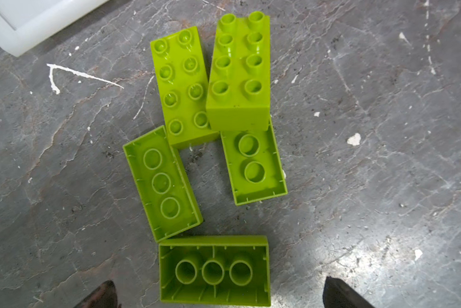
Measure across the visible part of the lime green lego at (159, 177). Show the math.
Actual span ~ 6.5 cm
Opposite edges: (143, 134), (180, 232)
Span in the image = sqrt((180 - 143)**2 + (232 - 134)**2) = 105 px
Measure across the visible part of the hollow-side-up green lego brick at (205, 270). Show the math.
Actual span ~ 6.4 cm
Opposite edges: (159, 271), (269, 270)
Span in the image = sqrt((269 - 159)**2 + (271 - 270)**2) = 110 px
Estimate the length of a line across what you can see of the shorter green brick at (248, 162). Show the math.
Actual span ~ 3.2 cm
Opposite edges: (227, 167), (279, 156)
Span in the image = sqrt((279 - 227)**2 + (167 - 156)**2) = 53 px
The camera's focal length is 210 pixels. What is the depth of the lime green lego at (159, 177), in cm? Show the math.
Distance from the camera = focal length * actual span / span in the image = 210 * 6.5 / 105 = 13.0 cm
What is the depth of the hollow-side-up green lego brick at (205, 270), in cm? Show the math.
Distance from the camera = focal length * actual span / span in the image = 210 * 6.4 / 110 = 12.2 cm
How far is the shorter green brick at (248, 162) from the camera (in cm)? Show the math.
Distance from the camera = focal length * actual span / span in the image = 210 * 3.2 / 53 = 12.7 cm
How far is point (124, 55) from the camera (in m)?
0.159
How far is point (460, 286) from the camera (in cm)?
12.2
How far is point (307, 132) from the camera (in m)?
0.137
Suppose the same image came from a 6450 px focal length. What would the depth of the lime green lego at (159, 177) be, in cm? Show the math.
Distance from the camera = focal length * actual span / span in the image = 6450 * 6.5 / 105 = 399.3 cm
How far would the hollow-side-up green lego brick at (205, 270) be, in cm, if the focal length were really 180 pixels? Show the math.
Distance from the camera = focal length * actual span / span in the image = 180 * 6.4 / 110 = 10.5 cm
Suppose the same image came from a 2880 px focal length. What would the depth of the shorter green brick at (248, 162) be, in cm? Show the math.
Distance from the camera = focal length * actual span / span in the image = 2880 * 3.2 / 53 = 173.9 cm
